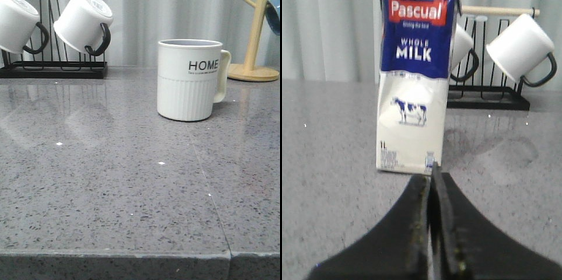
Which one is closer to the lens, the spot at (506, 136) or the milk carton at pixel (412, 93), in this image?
the milk carton at pixel (412, 93)
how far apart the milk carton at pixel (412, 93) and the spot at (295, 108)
31.6 centimetres
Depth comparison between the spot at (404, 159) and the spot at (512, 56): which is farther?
the spot at (512, 56)
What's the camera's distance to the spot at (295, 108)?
52.2 centimetres
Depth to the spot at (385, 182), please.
31.7 centimetres
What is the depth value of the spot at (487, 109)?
56.0 centimetres
